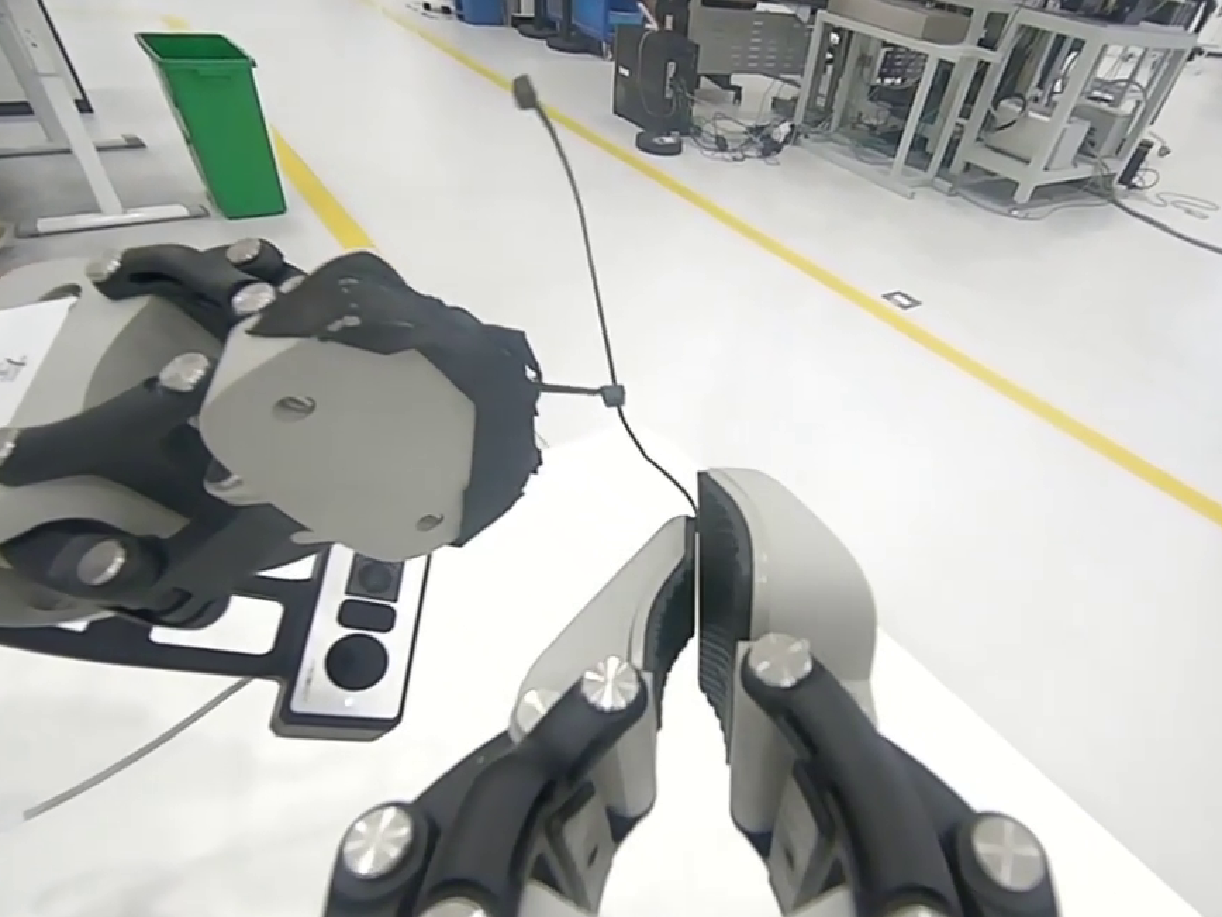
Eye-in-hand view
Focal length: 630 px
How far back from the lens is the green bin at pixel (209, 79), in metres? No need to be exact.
I'd say 1.86 m.

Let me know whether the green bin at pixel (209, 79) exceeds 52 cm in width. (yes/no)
No

